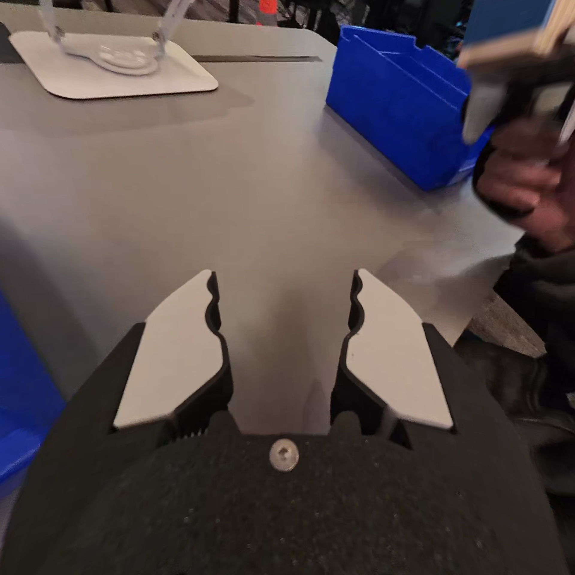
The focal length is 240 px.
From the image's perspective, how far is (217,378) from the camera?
0.068 m

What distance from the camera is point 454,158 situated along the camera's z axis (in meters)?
0.329

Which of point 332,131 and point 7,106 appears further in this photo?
point 332,131

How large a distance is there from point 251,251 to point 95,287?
0.426 ft

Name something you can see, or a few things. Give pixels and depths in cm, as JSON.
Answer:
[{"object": "counter", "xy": [217, 193], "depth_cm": 27.1}, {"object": "cube", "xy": [516, 28], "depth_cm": 12.4}, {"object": "white tray", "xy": [118, 68], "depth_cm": 33.1}]

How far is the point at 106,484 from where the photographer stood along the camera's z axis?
4.8 centimetres

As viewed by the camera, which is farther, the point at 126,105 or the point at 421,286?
the point at 126,105

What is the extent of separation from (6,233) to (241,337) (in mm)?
203

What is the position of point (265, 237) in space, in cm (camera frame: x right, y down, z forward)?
(-2.3, -5.3, 25.5)

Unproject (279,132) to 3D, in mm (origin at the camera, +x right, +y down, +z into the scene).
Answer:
(-12, -237, 369)

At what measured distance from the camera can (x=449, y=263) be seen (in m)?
0.309

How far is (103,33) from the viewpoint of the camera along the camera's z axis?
0.384m

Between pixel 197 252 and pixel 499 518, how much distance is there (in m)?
0.231

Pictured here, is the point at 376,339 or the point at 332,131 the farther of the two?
the point at 332,131

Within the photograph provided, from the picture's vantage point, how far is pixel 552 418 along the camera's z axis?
25.9cm

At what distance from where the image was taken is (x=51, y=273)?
0.184m

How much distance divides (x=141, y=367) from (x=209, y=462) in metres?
0.038

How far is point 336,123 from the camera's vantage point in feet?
1.409
